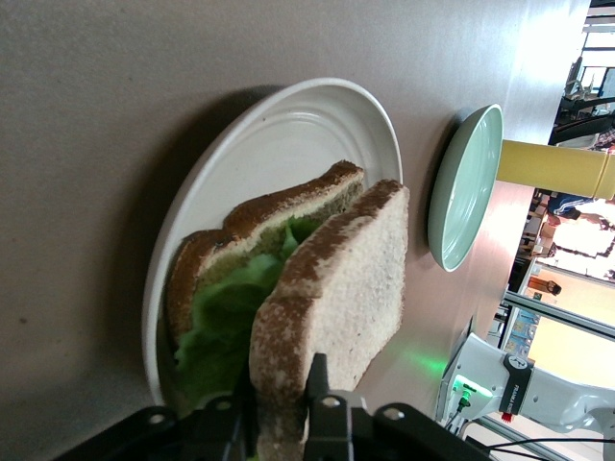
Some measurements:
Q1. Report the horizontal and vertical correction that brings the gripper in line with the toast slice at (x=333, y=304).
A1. Right: 1.9 cm, up: 3.6 cm.

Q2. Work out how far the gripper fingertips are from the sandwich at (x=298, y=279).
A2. 5.2 cm.

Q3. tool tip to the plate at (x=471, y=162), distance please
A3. 40.6 cm.

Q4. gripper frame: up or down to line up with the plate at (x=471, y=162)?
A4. Up.

